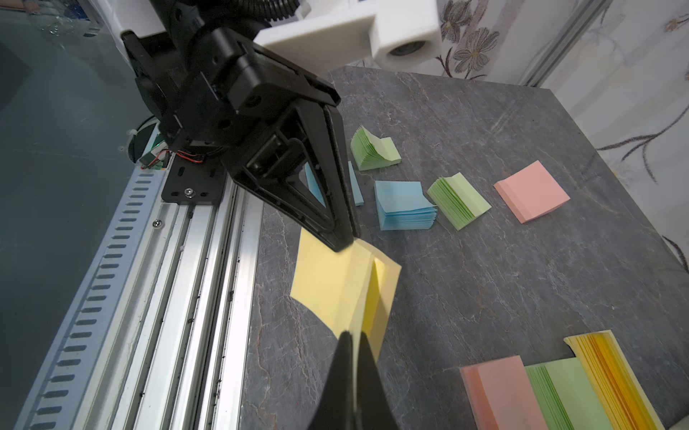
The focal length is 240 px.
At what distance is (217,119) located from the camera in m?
0.119

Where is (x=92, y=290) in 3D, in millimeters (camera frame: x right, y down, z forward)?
(-284, 84, 266)

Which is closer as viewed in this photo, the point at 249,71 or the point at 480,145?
the point at 249,71

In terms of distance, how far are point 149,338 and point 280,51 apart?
296 millimetres

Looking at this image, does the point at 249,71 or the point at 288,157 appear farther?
the point at 288,157

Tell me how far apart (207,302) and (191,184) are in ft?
0.507

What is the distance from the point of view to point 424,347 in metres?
0.290

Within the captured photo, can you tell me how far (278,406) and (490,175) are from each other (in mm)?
464

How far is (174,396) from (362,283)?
0.253 m

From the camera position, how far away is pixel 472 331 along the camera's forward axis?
308mm

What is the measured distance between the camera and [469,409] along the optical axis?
0.269 metres

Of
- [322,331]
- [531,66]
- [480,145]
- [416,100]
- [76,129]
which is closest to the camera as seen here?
[322,331]

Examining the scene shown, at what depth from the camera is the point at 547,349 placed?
0.310 m

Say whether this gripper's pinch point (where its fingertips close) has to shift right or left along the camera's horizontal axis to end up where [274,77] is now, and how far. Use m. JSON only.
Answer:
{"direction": "left", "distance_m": 0.036}

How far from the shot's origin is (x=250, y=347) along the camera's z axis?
0.264 meters

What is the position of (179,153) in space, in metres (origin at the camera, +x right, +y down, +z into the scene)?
(-0.244, -0.073, 0.345)

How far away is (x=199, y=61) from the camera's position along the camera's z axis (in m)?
0.112

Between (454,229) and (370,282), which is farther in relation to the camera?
(454,229)

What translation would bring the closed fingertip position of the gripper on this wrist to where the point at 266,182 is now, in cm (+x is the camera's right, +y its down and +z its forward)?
(-5.3, -6.6, 5.5)

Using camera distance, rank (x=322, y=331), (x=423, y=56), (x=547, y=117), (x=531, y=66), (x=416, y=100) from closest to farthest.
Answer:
(x=423, y=56)
(x=322, y=331)
(x=416, y=100)
(x=547, y=117)
(x=531, y=66)

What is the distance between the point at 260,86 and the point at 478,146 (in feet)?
1.618

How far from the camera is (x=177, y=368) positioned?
24.6 centimetres

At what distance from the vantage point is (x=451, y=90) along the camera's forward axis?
0.585 meters

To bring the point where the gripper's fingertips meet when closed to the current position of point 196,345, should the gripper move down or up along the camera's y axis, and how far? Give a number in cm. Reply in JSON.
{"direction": "down", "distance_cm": 8.5}

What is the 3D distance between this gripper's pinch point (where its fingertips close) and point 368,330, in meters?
0.019

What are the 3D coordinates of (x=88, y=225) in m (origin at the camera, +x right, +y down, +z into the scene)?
(-0.325, 0.020, 0.299)

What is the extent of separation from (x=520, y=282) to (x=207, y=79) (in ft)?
1.385
